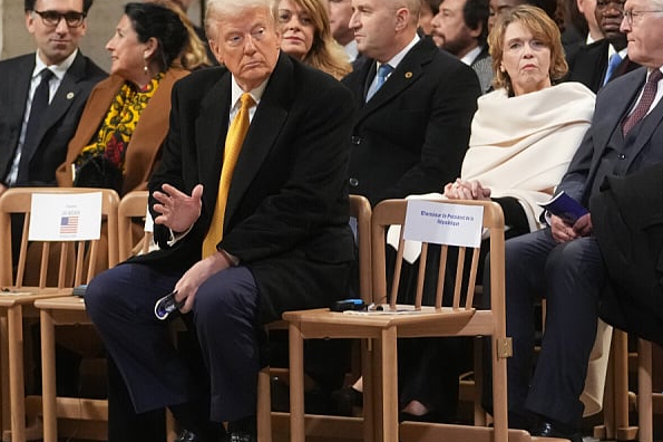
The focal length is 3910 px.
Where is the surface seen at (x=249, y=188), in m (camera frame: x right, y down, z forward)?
(-0.26, -0.10, 12.46)

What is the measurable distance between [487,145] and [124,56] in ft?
6.27

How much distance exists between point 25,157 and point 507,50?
9.24 ft

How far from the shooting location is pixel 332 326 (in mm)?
11900

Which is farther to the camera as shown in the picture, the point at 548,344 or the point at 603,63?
the point at 603,63

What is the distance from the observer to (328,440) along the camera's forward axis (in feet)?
42.6

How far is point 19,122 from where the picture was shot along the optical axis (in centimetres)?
1607

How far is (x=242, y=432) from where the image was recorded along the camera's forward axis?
12.2 metres

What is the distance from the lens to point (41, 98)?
16194 millimetres

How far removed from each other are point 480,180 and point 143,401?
208 cm

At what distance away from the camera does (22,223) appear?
15149mm

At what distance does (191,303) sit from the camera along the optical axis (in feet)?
39.7

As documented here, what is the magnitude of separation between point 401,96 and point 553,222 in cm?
159

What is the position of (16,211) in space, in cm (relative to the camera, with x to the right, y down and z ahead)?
(-111, -3, 1380)

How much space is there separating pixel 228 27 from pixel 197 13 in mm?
6681

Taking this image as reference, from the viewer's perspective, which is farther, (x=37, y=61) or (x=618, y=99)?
(x=37, y=61)

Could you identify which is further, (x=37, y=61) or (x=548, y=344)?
(x=37, y=61)

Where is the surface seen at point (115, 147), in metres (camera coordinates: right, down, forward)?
(-0.83, -0.28, 15.07)

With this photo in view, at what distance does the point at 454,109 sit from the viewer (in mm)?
14221

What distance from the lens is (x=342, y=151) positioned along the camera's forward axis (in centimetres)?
1252

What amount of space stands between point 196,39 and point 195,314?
3.59m
